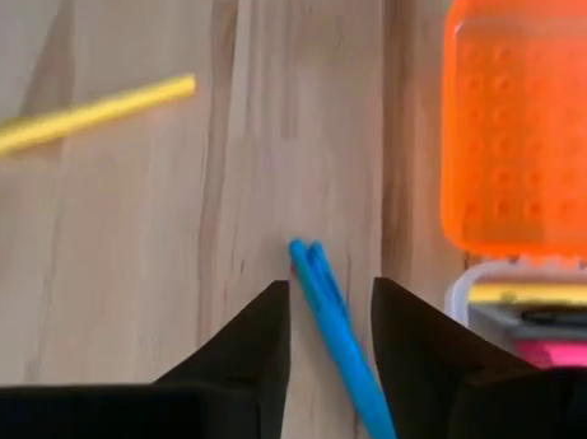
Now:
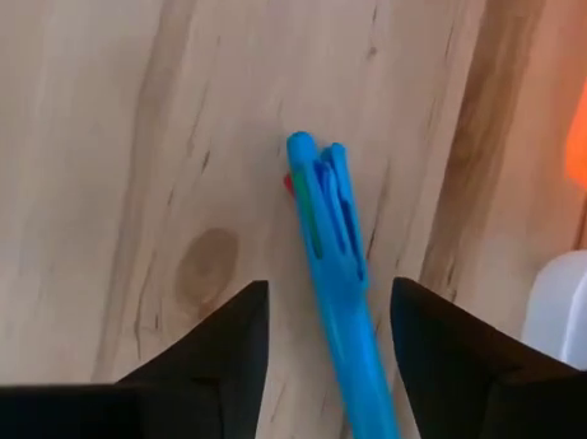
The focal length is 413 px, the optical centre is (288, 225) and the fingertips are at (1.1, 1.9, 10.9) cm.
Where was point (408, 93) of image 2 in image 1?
[350, 206]
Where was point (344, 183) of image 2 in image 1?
[325, 264]
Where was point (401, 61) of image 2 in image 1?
[343, 190]
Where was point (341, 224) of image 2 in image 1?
[328, 287]
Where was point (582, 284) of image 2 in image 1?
[454, 292]
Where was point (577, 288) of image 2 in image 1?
[452, 295]
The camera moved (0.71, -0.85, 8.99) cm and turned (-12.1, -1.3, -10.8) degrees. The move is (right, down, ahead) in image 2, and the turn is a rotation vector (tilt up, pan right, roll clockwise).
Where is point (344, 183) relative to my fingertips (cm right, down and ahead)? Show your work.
Match in image 1: (325, 264)
Lens distortion: small
Corrected for the turn = (325, 264) rotated by (12.1, 1.3, 10.8) degrees = (335, 184)
Disparity in x = 335 - 344 = -9 px, too small to triangulate
Estimated depth: about 11.8 cm
Right of the camera = (x - centre x) * depth / focal length = (344 - 288) * 11.8 / 413 = 1.6 cm
Down from the camera = (y - centre y) * depth / focal length = (183 - 225) * 11.8 / 413 = -1.2 cm
From the fingertips = (right, down, depth) - fingertips = (1.6, -1.2, 11.8) - (1.1, 1.9, 10.9) = (0.5, -3.1, 0.9) cm
Would closing now pinch that exact spot? no
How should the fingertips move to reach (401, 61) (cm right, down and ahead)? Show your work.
Match in image 1: (343, 190)
Lens distortion: small
Corrected for the turn = (343, 190) rotated by (12.1, 1.3, 10.8) degrees = (369, 112)
Disparity in y = 112 - 61 = 51 px
Pixels from centre = 112 - 225 = -113 px
Depth = (focal length * move down - pixels from centre * move ahead) / disparity = (413 * (-0.85) - (-113) * 8.99) / 51 = (-351.05 - (-1015.87)) / 51 = 664.82 / 51 = 13.0 cm
Right of the camera = (x - centre x) * depth / focal length = (401 - 288) * 13.0 / 413 = 3.6 cm
Down from the camera = (y - centre y) * depth / focal length = (61 - 225) * 13.0 / 413 = -5.2 cm
From the fingertips = (right, down, depth) - fingertips = (3.6, -5.2, 13.0) - (1.1, 1.9, 10.9) = (2.5, -7.1, 2.1) cm
Would closing now pinch that exact spot? no
